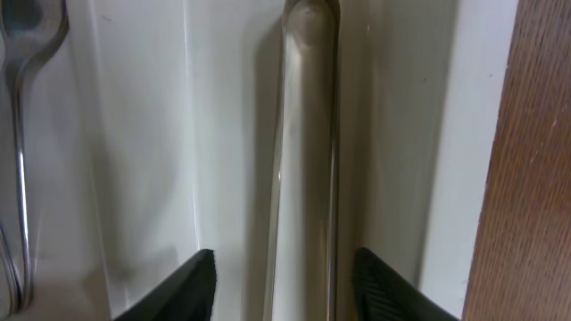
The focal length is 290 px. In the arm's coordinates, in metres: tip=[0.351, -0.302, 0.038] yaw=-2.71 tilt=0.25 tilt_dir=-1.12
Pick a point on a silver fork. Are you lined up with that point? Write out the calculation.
Silver fork: pixel (34, 26)
Spot straight below the gripper: (284, 215)
Gap right in the image ≈ -0.100 m
Gap up in the image ≈ 0.080 m
Image right, in the arm's axes = (cos(yaw), sin(yaw)) = (cos(-2.71), sin(-2.71)) = (-0.908, -0.418)
Image up, in the arm's axes = (-sin(yaw), cos(yaw)) = (0.418, -0.908)
Move = gap right × image right + gap up × image up = -0.100 × (-0.908, -0.418) + 0.080 × (0.418, -0.908) = (0.124, -0.031) m
Goal = tip + move = (0.351, -0.302) + (0.124, -0.031) = (0.475, -0.333) m
Length of the move = √(0.124² + (-0.031)²) = 0.128 m
Lined up (within 0.02 m)? 0.128 ≥ 0.02, so no
